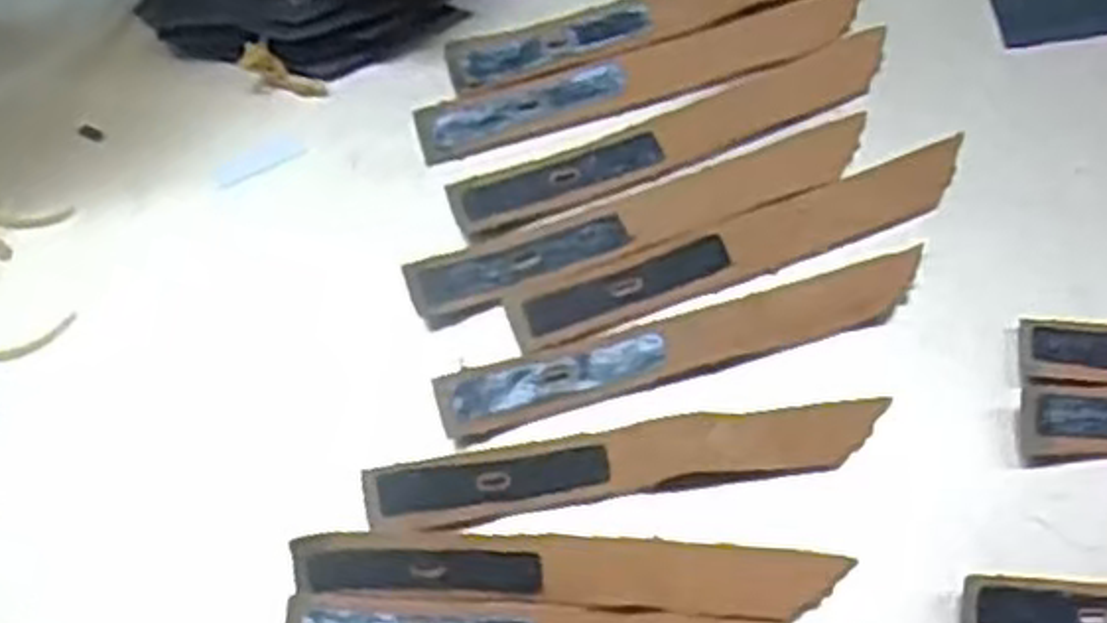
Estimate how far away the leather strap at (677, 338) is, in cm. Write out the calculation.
Edge pixels: (438, 414), (918, 270)
True size ≈ 12.4 cm
Size in the image = √((918 - 438)² + (414 - 270)²) = 501 px
Focal length ≈ 1270 px
Distance = focal length × true size / size in the image = 1270 × 12.4 / 501 = 31.4 cm
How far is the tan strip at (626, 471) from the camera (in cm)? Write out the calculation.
Edge pixels: (364, 504), (878, 421)
True size ≈ 12.4 cm
Size in the image = √((878 - 364)² + (504 - 421)²) = 521 px
Distance = focal length × true size / size in the image = 1270 × 12.4 / 521 = 30.2 cm
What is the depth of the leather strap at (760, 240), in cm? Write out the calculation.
Edge pixels: (515, 333), (956, 169)
True size ≈ 12.0 cm
Size in the image = √((956 - 515)² + (333 - 169)²) = 471 px
Distance = focal length × true size / size in the image = 1270 × 12.0 / 471 = 32.4 cm
